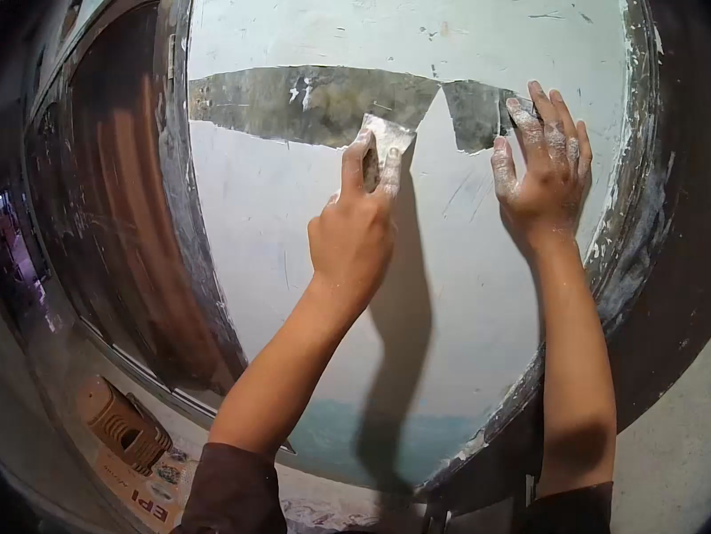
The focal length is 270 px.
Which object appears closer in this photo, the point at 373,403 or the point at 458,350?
the point at 458,350

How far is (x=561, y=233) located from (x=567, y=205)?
30 mm

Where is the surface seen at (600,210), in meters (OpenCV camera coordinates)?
(0.296, -0.071, 0.225)

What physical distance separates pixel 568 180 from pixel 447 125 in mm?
138

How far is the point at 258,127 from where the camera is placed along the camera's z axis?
0.975 ft

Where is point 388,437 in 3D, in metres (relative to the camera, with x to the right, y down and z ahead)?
(0.085, 0.462, 0.634)

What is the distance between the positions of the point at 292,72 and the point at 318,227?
189 mm

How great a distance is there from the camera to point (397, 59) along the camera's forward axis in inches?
8.65

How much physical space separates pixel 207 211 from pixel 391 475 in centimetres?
111.2

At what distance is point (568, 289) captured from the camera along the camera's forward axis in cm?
20.6

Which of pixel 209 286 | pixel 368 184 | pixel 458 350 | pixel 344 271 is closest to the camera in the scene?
pixel 344 271

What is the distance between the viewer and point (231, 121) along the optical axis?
0.982ft

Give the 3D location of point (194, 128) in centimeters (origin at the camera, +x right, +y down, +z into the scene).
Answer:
(-24.2, -20.6, 31.6)

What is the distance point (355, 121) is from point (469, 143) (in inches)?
4.90

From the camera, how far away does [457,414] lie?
0.50 m

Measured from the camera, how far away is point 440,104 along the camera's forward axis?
9.25 inches

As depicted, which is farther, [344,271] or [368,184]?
[368,184]

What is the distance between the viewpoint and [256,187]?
1.127 ft

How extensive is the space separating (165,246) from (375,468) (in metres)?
1.18

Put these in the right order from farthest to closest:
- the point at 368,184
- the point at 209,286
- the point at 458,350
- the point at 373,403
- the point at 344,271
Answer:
the point at 373,403, the point at 209,286, the point at 458,350, the point at 368,184, the point at 344,271

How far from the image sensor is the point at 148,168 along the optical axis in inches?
28.79

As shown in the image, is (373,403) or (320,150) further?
(373,403)

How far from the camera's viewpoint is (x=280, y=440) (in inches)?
10.35
